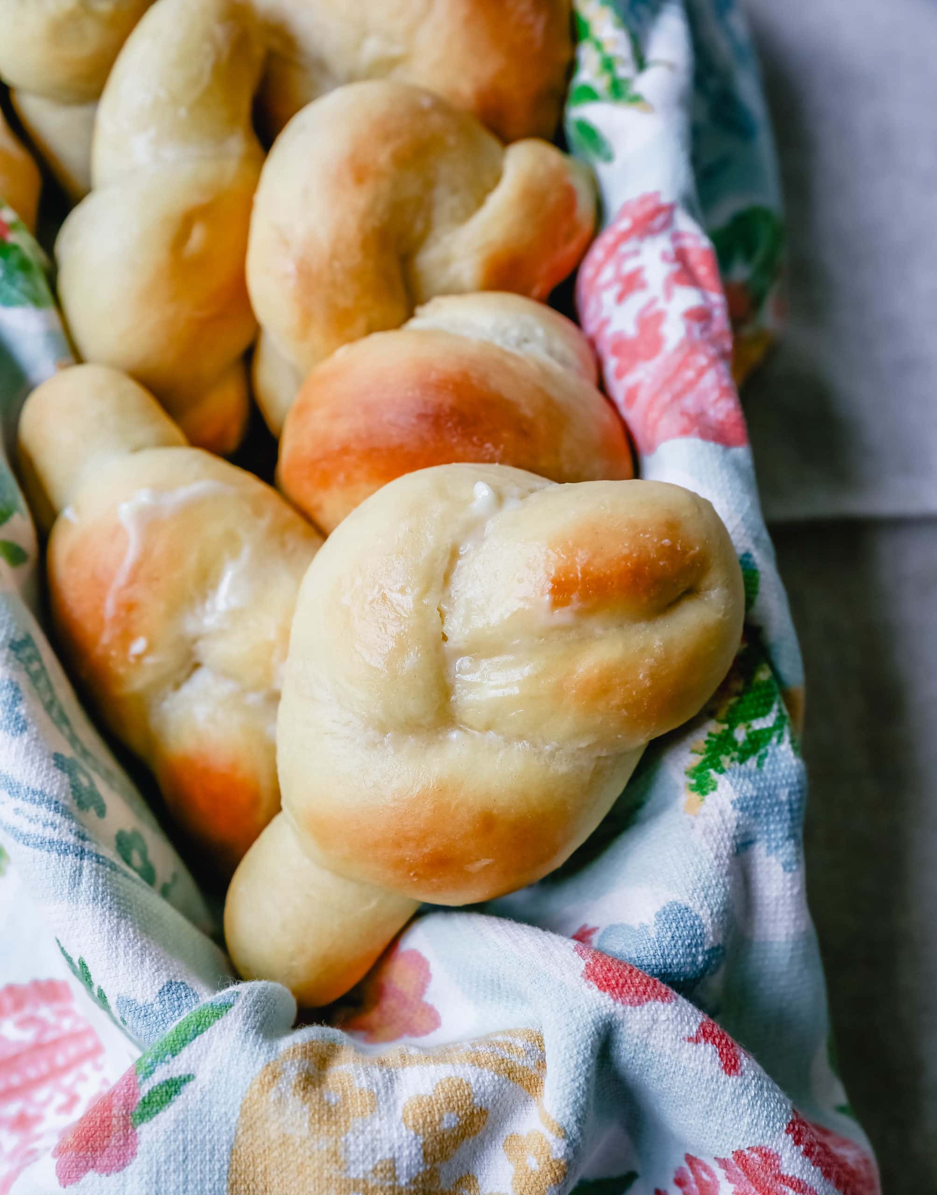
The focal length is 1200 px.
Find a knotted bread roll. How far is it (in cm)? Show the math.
Position in the image: (474, 698)
Endpoints: (235, 961), (665, 488)
Size in pixels = √((665 - 235)² + (961 - 488)²) = 639 px
Physical size ≈ 10.5 cm
Distance from the camera = focal length × physical size / size in pixels = 1200 × 10.5 / 639 = 19.7 cm
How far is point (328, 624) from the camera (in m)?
0.201
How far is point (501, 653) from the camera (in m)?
0.195
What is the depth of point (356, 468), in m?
0.229
